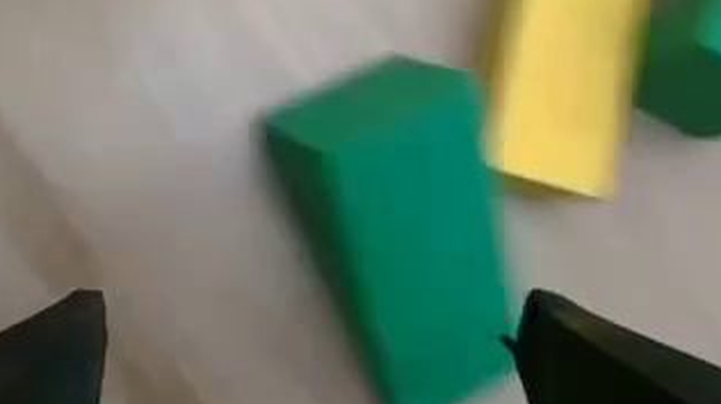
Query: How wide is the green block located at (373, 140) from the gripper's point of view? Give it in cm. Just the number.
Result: 3.1
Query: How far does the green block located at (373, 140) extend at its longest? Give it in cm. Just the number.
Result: 6.0
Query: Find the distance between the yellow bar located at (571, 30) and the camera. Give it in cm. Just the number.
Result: 13.4
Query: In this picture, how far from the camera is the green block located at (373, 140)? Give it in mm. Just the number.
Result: 113
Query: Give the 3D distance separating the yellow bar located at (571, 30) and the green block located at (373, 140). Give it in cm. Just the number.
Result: 4.9
